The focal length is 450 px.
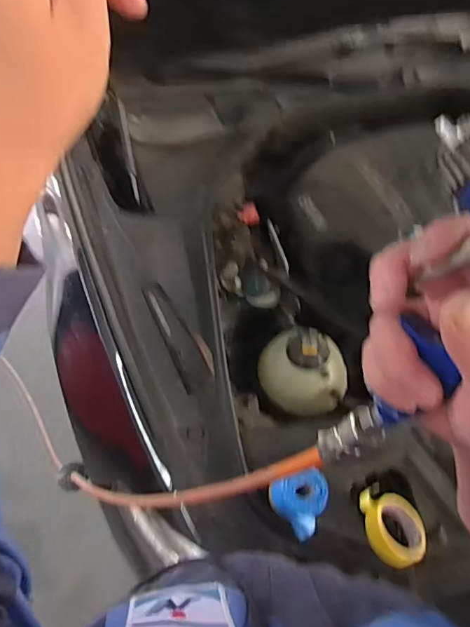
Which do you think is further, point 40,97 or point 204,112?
point 204,112

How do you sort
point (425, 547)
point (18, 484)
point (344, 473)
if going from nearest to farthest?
point (425, 547) → point (344, 473) → point (18, 484)

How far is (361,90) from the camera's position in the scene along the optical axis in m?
1.248

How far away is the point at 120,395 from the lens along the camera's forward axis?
82.0cm

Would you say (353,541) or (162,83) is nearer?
(353,541)

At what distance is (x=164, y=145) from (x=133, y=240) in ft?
1.103

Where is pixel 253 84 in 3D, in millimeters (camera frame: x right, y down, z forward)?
(48, -584, 1142)

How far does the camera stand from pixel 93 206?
99.8 centimetres

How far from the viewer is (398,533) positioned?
728 millimetres

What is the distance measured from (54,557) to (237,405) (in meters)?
0.839

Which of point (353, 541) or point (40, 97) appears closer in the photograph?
point (40, 97)

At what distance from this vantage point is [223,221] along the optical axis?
1025 millimetres

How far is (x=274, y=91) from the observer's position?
45.42 inches

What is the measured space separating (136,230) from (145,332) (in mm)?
272

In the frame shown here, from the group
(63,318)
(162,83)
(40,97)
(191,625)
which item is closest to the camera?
(40,97)

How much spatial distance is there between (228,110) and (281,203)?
0.278m

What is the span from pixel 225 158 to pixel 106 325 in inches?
18.81

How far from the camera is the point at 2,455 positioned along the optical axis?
4.637 feet

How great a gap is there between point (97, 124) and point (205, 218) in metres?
0.441

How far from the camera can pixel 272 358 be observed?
86.2 cm

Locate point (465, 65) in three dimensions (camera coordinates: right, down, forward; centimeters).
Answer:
(66.0, -71.0, 128.7)

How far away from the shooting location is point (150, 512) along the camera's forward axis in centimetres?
73.9

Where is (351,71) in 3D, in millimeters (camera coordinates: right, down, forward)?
(321, -665, 1232)
